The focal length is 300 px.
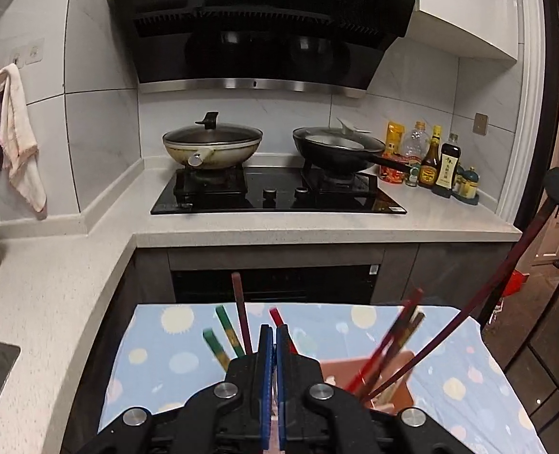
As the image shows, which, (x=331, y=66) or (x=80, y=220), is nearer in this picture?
(x=80, y=220)

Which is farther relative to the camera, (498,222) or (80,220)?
(498,222)

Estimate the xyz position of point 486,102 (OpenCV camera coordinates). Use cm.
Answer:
(90.7, -57.5, 98.0)

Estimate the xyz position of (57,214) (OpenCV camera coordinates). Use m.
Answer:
(-0.562, -0.047, 0.597)

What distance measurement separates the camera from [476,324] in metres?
0.53

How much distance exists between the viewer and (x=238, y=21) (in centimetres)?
77.3

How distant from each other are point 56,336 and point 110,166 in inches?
24.10

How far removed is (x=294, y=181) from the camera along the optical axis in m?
1.03

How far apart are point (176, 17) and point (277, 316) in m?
0.90

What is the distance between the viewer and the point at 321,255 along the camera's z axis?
77.3 cm

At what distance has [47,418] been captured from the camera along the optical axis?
0.715 feet

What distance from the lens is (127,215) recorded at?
72.9 cm

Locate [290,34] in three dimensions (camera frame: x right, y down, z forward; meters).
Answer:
(0.039, -0.667, 0.860)

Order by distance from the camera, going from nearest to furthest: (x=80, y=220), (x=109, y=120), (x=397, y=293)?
(x=80, y=220) < (x=109, y=120) < (x=397, y=293)

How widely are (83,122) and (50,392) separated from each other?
62.6 centimetres

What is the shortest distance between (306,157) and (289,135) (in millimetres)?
279

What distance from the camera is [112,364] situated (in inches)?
16.62

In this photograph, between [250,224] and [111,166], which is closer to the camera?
[250,224]

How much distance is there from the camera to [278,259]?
0.76 m

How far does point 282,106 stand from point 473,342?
1.05 meters

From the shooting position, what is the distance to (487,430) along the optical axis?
0.29 meters

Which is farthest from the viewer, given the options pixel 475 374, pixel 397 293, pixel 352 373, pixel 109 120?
pixel 397 293

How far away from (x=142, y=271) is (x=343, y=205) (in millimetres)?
602
